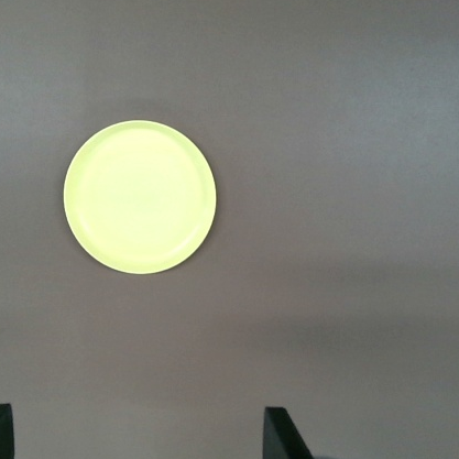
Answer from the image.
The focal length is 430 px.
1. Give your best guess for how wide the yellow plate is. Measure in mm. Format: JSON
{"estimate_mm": 183}
